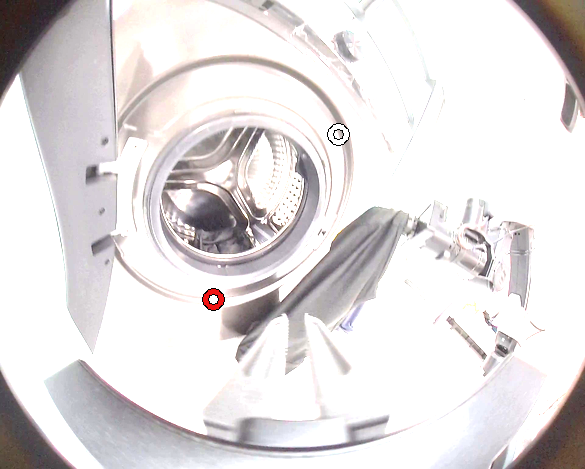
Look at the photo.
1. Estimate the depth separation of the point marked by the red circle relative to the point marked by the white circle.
0.072m
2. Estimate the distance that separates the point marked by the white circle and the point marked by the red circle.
0.430m
